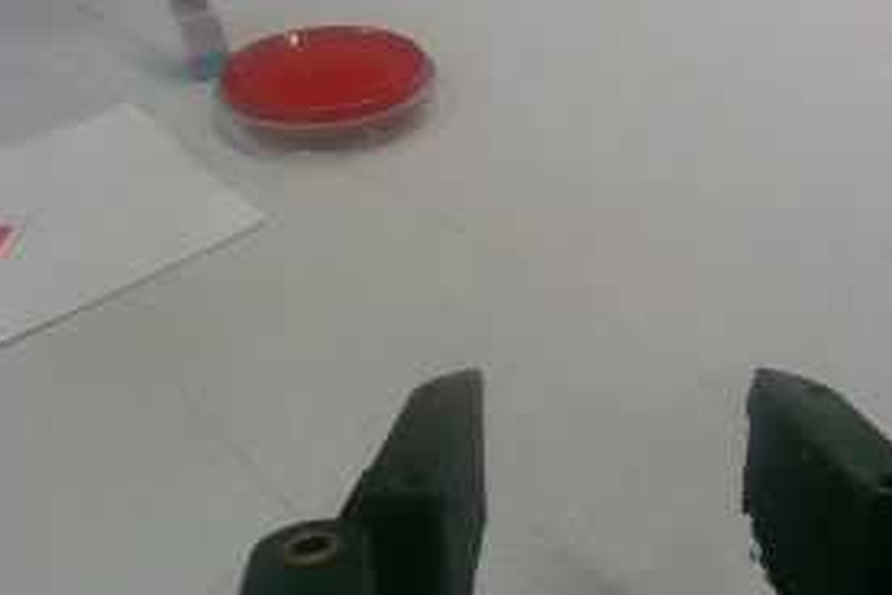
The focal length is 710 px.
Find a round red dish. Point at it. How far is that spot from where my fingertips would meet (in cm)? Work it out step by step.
Where the fingertips would meet: pixel (610, 428), depth ≈ 11.2 cm
Round red dish: pixel (324, 88), depth ≈ 25.2 cm
Forward = object depth - fingertip depth = 25.2 - 11.2 = 14.0 cm
Right of the fingertips ≈ -9.2 cm
Down from the fingertips ≈ -11.4 cm
Total distance = √(forward² + right² + down²) = √(14.0² + (-9.2)² + (-11.4)²) = 20.3 cm
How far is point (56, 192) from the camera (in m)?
0.227
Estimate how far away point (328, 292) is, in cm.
19.6
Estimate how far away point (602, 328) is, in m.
0.188
